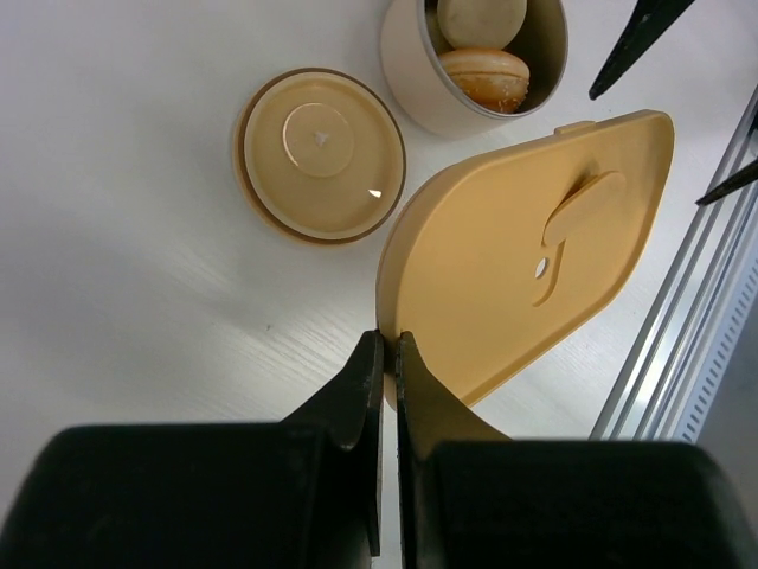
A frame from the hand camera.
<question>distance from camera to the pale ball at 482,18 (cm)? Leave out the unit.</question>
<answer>30.9</answer>
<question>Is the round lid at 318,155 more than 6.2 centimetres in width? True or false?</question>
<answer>True.</answer>
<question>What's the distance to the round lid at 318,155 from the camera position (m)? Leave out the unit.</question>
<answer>0.295</answer>
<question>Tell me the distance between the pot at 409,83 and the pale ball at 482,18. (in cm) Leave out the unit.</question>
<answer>6.9</answer>
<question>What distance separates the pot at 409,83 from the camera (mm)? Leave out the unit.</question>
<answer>302</answer>
